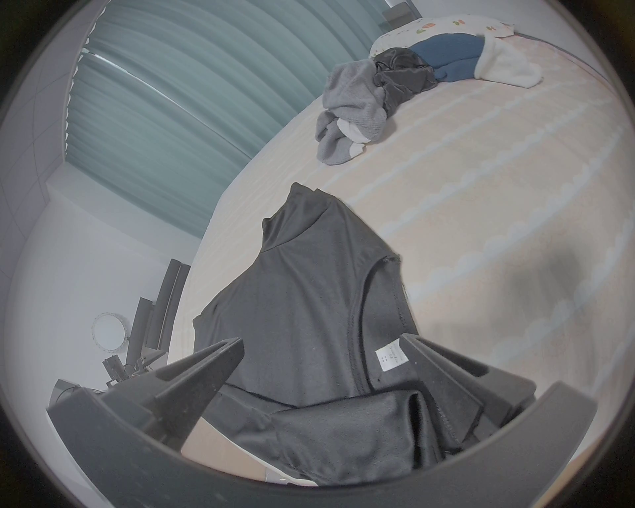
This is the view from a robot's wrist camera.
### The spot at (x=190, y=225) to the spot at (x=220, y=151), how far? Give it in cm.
About 138.6 cm apart.

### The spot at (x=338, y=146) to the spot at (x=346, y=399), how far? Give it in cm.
About 39.1 cm apart.

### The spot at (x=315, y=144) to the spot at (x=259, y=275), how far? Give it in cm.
About 38.9 cm apart.

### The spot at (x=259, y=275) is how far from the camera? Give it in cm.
Close to 31.2 cm.

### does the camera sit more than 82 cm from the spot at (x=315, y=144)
No.

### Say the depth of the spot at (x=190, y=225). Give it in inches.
Estimated at 86.0 in.

